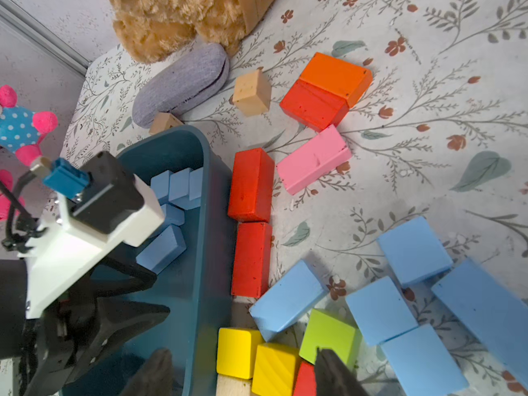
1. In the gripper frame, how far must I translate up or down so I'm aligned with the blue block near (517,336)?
down 3.1 centimeters
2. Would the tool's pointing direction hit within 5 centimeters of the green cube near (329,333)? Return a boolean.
false
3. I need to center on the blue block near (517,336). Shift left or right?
right
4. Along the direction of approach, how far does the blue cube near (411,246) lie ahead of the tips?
around 7.8 centimeters
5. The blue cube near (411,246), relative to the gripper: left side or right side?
right
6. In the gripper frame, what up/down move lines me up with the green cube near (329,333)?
down 5.7 centimeters
